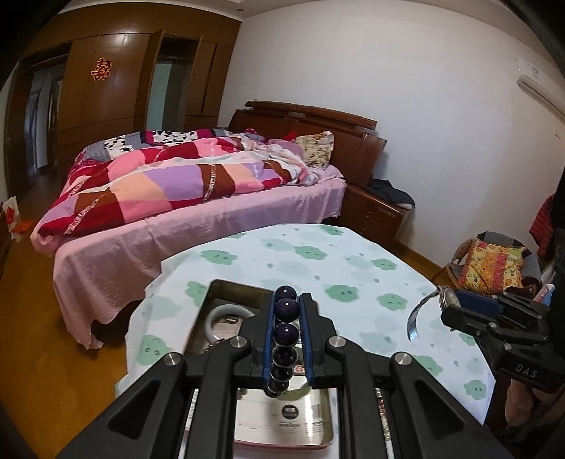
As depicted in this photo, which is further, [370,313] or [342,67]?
[342,67]

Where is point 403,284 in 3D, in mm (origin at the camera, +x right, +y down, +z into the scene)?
(262, 89, 424)

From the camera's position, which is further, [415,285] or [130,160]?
[130,160]

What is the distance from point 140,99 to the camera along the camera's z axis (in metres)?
1.905

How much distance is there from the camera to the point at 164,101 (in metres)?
2.762

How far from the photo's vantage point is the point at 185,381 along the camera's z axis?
2.42 inches

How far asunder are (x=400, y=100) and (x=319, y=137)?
86.8 cm

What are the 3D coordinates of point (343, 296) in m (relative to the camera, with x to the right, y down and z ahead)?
(0.103, 0.094, 0.367)

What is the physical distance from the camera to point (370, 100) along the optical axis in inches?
63.24

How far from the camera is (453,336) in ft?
0.979

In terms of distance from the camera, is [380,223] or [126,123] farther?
[126,123]

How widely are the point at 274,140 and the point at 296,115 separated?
63.9cm

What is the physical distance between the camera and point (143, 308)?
272 millimetres

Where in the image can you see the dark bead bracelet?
(285, 334)

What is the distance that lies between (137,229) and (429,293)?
89.6 centimetres

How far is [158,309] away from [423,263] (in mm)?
2088

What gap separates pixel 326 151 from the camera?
172.4cm

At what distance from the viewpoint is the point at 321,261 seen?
1.446 ft
